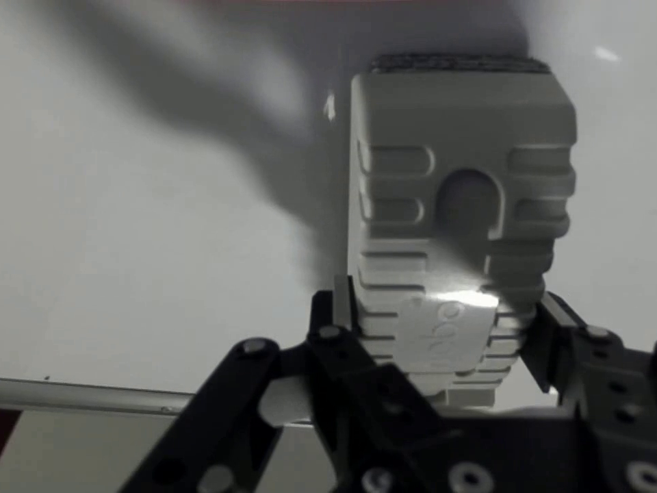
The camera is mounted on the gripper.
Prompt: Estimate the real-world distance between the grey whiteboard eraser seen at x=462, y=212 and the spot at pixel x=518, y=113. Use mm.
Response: about 28 millimetres

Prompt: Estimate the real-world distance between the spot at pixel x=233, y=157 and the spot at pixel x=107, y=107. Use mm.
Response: about 45 millimetres

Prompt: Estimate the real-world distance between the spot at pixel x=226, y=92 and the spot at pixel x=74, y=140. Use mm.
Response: about 61 millimetres

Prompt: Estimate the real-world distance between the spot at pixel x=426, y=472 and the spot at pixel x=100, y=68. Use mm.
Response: about 156 millimetres

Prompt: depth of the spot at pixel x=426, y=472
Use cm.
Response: about 7.5 centimetres

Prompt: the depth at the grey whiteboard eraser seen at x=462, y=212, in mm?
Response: about 133 millimetres

